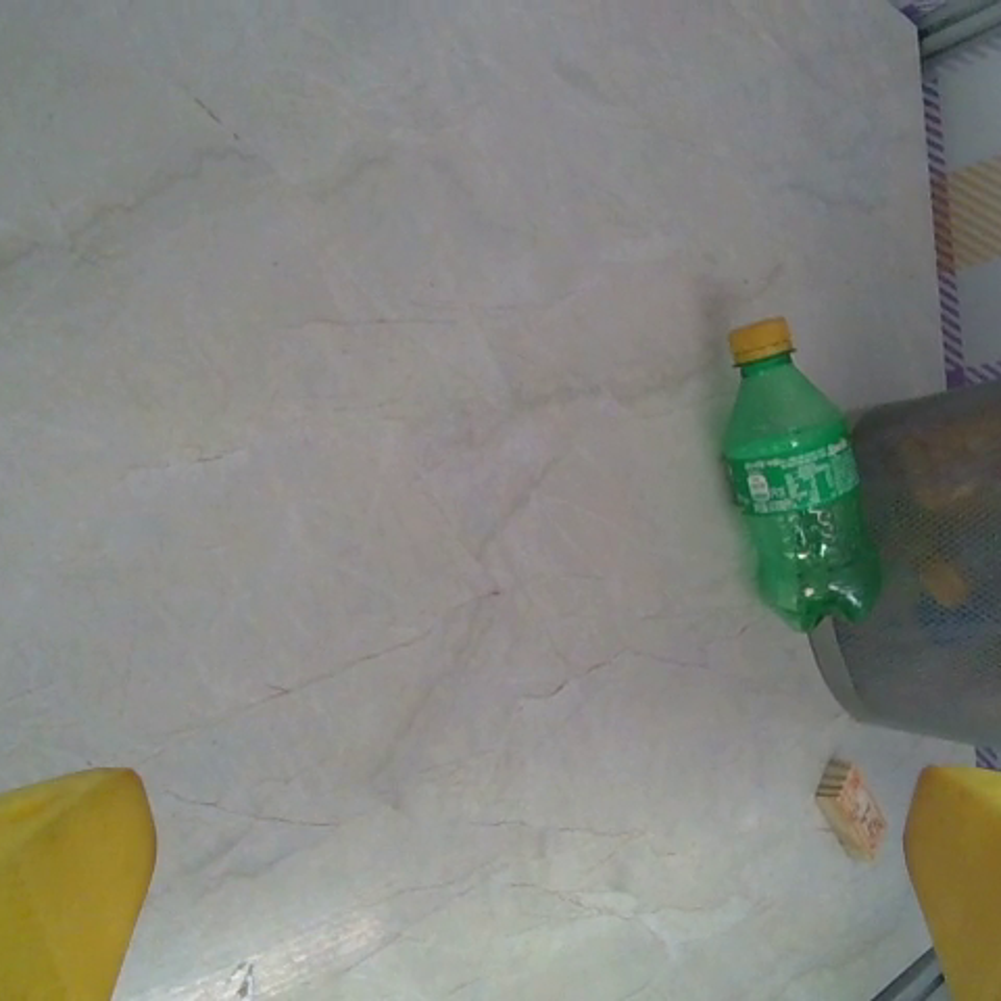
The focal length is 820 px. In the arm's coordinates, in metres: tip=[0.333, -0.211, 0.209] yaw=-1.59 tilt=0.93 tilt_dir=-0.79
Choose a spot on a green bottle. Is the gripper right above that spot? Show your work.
Green bottle: pixel (797, 501)
Spot straight below the gripper: (72, 707)
Offset right in the picture ~ 0.306 m
Offset up in the picture ~ 0.084 m
Picture right, in the arm's axes = (cos(yaw), sin(yaw)) = (cos(-1.59), sin(-1.59)) = (-0.019, -1.000)
Picture up, in the arm's axes = (-sin(yaw), cos(yaw)) = (1.000, -0.019)
Move = offset right * picture right + offset up * picture up = 0.306 * (-0.019, -1.000) + 0.084 * (1.000, -0.019) = (0.078, -0.308) m
New position = tip + move = (0.333, -0.211) + (0.078, -0.308) = (0.411, -0.519) m
Length of the move = sqrt(0.078**2 + (-0.308)**2) = 0.318 m
Lined up (within 0.02 m)? 0.318 >= 0.02, so no
